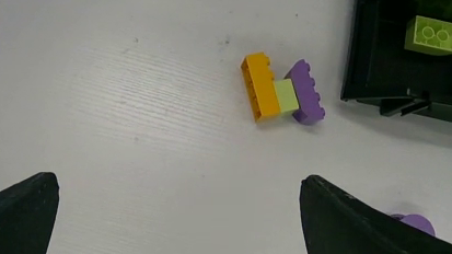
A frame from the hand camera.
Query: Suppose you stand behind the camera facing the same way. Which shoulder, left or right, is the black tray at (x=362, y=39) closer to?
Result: right
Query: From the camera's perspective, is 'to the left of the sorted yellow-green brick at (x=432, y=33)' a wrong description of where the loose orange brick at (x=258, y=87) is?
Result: no
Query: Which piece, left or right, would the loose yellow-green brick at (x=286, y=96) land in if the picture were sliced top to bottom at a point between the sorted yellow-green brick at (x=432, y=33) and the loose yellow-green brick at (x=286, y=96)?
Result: left
